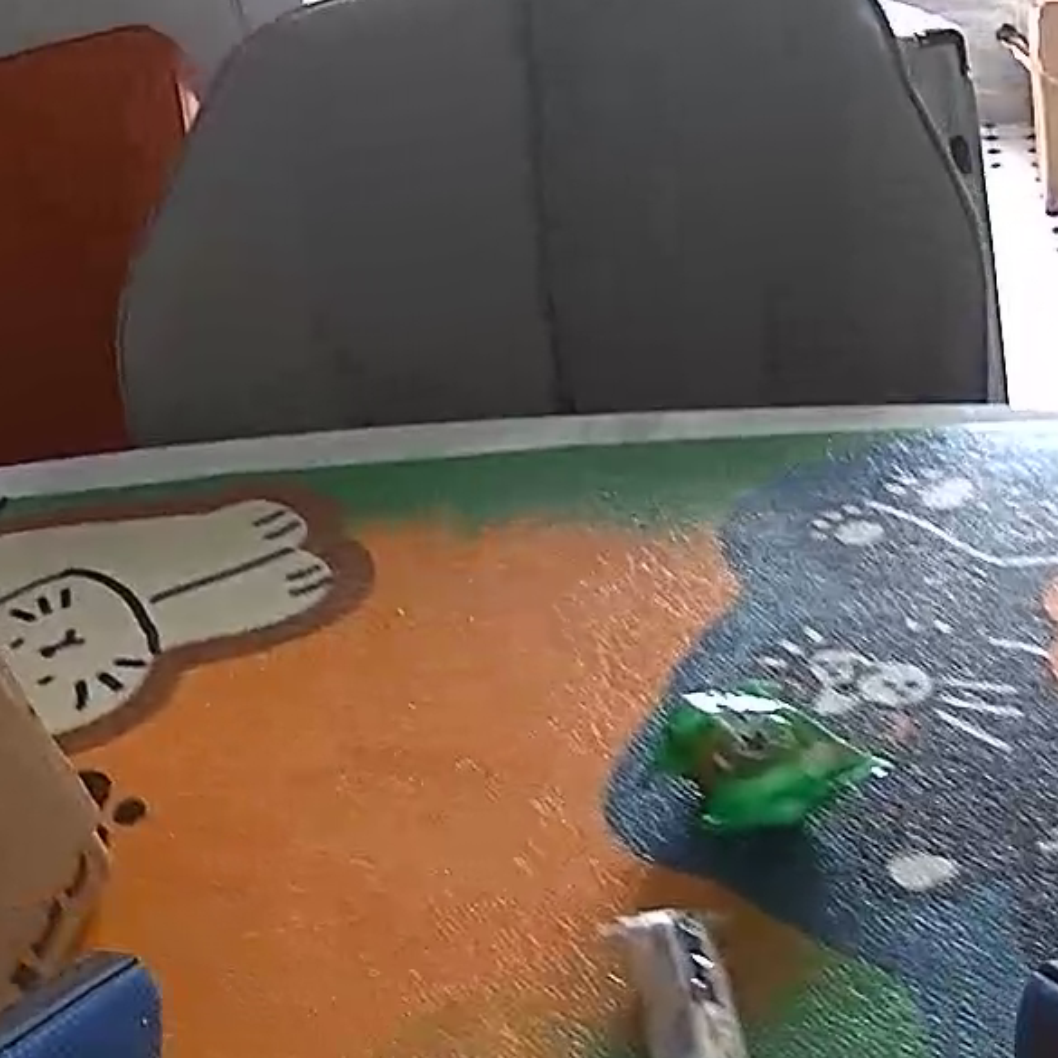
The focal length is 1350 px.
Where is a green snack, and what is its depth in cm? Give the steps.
Pixel: (765, 760)
Edges: (659, 761), (879, 761)
Apparent span = 879 - 659 = 220 px
Real span ~ 5.8 cm
Depth = focal length * real span / apparent span = 1350 * 5.8 / 220 = 35.6 cm
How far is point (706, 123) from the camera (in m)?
0.65
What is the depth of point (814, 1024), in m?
0.30
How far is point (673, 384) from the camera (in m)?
0.70
